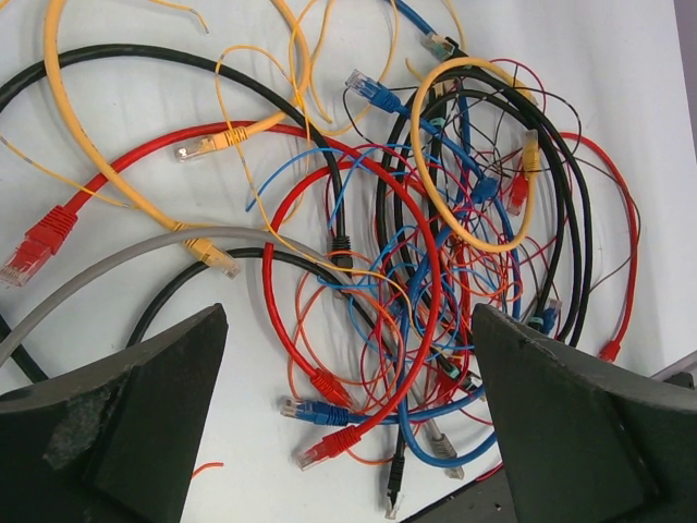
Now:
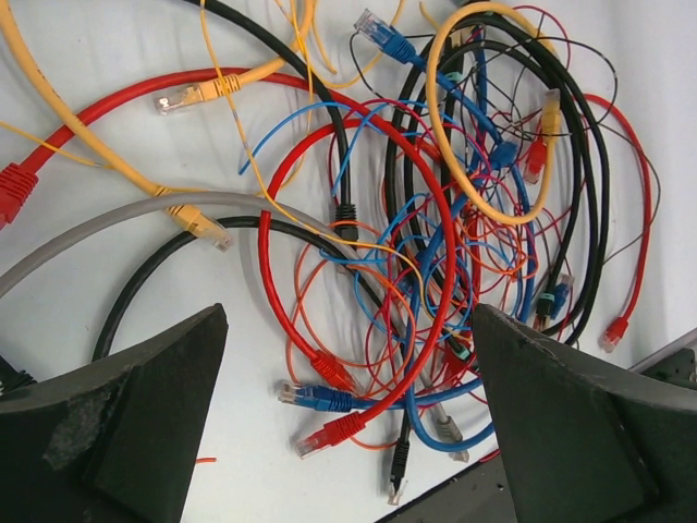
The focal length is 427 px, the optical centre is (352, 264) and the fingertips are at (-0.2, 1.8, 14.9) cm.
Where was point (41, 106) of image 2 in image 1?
[82, 158]
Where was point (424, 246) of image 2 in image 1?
[413, 273]
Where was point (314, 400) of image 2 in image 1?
[313, 414]
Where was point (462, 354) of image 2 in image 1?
[452, 373]
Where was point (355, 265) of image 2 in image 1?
[349, 289]
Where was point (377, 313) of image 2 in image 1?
[370, 334]
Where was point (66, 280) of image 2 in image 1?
[97, 304]
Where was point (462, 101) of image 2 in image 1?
[446, 144]
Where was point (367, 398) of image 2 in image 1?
[363, 413]
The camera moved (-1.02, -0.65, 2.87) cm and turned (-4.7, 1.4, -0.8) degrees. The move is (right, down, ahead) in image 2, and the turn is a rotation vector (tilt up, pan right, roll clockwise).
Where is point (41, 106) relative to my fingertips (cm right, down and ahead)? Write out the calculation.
Same point in image 1: (82, 158)
Lens distortion: small
With the camera's turn undone = (82, 158) rotated by (4.7, -1.4, 0.8) degrees = (62, 114)
Parallax in x = 62 − 41 = 21 px
Pixels from centre = 62 − 352 = -290 px
Depth = (focal length × move right − pixels from centre × move ahead) ÷ parallax = (427 × (-1.02) − (-290) × 2.87) ÷ 21 = (-435.54 − (-832.3)) ÷ 21 = 396.76 ÷ 21 = 18.9 cm
Right of the camera ≈ -13.9 cm
Down from the camera ≈ -7.1 cm
Offset = (right, down, depth) − fingertips = (-13.9, -7.1, 18.9) − (-0.2, 1.8, 14.9) = (-13.7, -8.9, 4.0) cm
Between the fingers? no
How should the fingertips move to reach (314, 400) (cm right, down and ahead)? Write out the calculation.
Same point in image 1: (313, 414)
Lens distortion: small
With the camera's turn undone = (313, 414) rotated by (4.7, -1.4, 0.8) degrees = (302, 375)
Parallax in y = 375 − 400 = -25 px
Pixels from centre = 375 − 264 = 111 px
Depth = (focal length × move down − pixels from centre × move ahead) ÷ parallax = (427 × (-0.65) − 111 × 2.87) ÷ (-25) = (-277.55 − 318.57) ÷ (-25) = -596.12 ÷ (-25) = 23.8 cm
Right of the camera = (x − centre x) × depth ÷ focal length = (314 − 352) × 23.8 ÷ 427 = -2.1 cm
Down from the camera = (y − centre y) × depth ÷ focal length = (400 − 264) × 23.8 ÷ 427 = 7.6 cm
Offset = (right, down, depth) − fingertips = (-2.1, 7.6, 23.8) − (-0.2, 1.8, 14.9) = (-1.9, 5.8, 8.9) cm
Between the fingers? no
